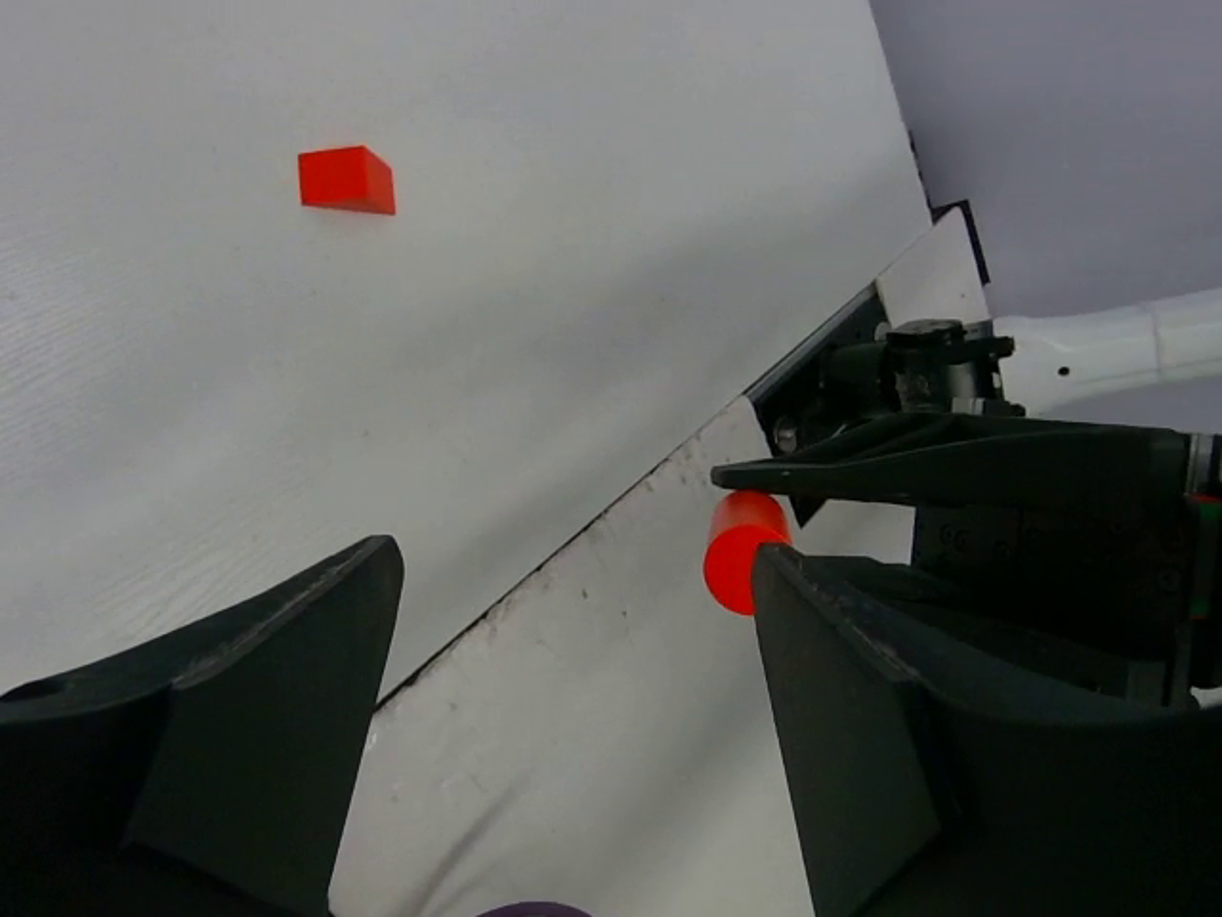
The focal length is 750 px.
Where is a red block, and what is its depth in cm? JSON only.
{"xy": [340, 180], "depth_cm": 35.6}
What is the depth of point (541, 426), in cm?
44.8
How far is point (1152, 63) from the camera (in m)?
0.598
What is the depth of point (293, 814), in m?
0.100
